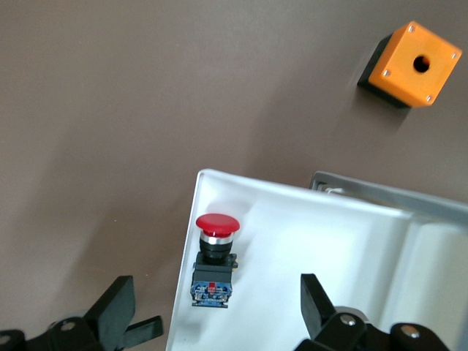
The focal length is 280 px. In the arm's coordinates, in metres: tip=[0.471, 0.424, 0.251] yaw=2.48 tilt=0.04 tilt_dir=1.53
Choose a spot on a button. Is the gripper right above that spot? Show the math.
Button: pixel (215, 259)
Spot straight below the gripper: (220, 234)
Gap right in the image ≈ -0.004 m
Gap up in the image ≈ -0.024 m
Image right, in the arm's axes = (cos(yaw), sin(yaw)) = (cos(2.48), sin(2.48)) = (-0.789, 0.614)
Image up, in the arm's axes = (-sin(yaw), cos(yaw)) = (-0.614, -0.789)
Move = gap right × image right + gap up × image up = -0.004 × (-0.789, 0.614) + (-0.024) × (-0.614, -0.789) = (0.018, 0.016) m
New position = tip + move = (0.471, 0.424) + (0.018, 0.016) = (0.489, 0.440) m
Distance to move = √(0.018² + 0.016²) = 0.024 m
Lined up (within 0.02 m)? 0.024 ≥ 0.02, so no
